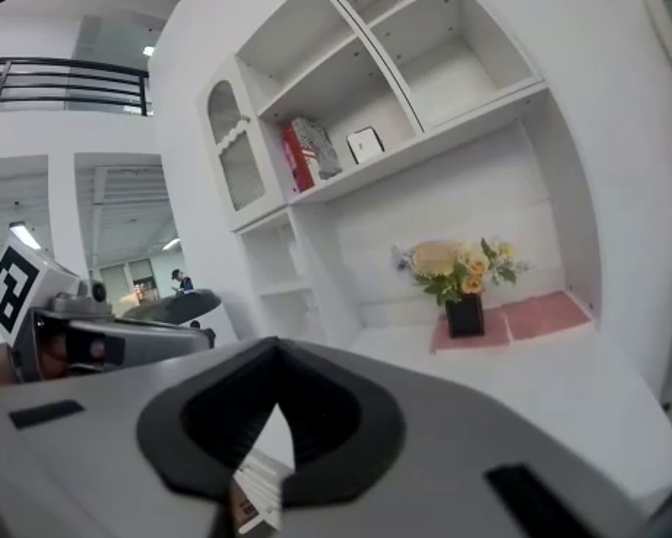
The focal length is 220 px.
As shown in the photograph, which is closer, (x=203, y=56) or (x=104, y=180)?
(x=203, y=56)

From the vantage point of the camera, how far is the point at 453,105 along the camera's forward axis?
1.787 ft

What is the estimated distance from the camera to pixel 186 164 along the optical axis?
1.22 meters

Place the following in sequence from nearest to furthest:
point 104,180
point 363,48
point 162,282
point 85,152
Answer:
point 363,48
point 85,152
point 104,180
point 162,282

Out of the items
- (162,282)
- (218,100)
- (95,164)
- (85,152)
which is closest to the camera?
(218,100)

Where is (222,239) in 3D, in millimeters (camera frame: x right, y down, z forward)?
(-677, -170, 1202)

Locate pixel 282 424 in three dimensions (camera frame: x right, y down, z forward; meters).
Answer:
(-0.105, 0.365, 0.461)

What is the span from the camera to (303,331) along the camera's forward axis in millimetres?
989

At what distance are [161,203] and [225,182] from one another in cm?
311.3

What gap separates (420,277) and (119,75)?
3205 millimetres

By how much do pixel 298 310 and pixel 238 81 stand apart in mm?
961

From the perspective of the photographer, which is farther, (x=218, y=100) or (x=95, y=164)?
(x=95, y=164)

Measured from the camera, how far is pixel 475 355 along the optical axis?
0.51 metres

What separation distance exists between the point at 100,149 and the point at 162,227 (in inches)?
117.47

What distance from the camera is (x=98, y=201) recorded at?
158.0cm

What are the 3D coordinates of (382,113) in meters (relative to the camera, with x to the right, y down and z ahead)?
(0.176, -0.506, 0.637)

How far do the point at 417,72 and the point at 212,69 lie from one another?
1178mm

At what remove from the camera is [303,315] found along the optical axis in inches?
39.66

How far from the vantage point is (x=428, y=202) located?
68.1 centimetres

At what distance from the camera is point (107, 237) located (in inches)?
110.69

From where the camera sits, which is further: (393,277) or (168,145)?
(168,145)

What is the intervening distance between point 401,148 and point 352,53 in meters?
0.32

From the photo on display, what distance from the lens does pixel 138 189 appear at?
1.97 m
